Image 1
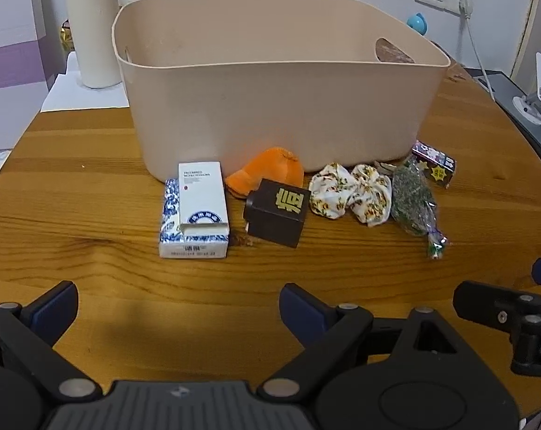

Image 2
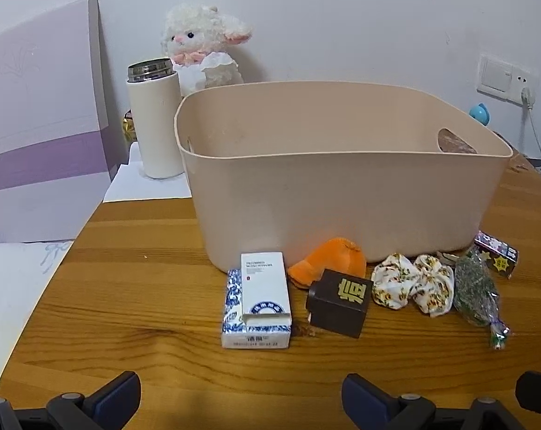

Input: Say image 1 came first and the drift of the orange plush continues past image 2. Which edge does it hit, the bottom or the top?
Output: the bottom
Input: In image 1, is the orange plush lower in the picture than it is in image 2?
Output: no
